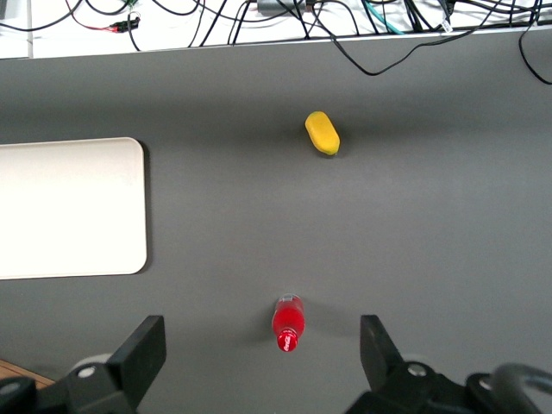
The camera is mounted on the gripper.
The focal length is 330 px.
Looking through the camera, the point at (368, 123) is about 649 millimeters away.
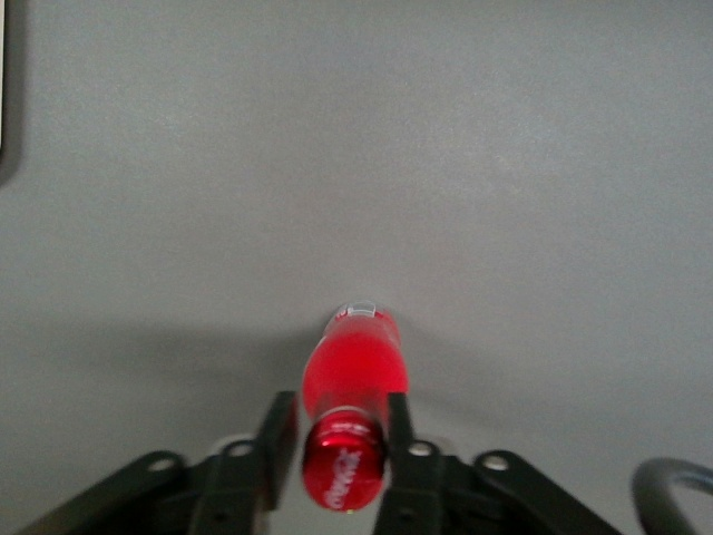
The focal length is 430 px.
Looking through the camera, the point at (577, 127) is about 305 millimeters away.
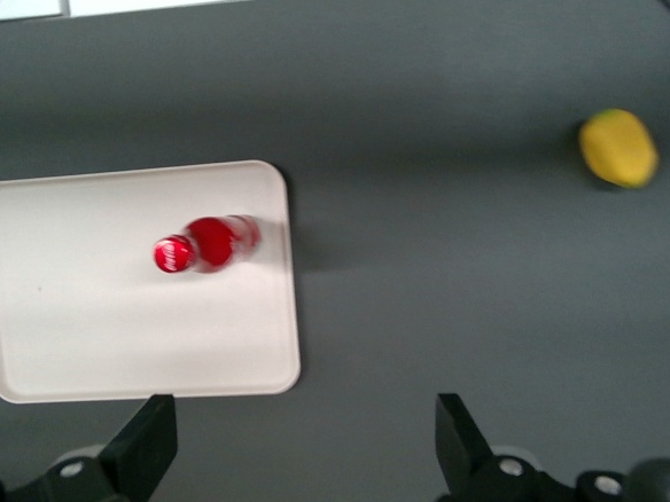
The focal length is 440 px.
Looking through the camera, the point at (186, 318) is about 512 millimeters away.
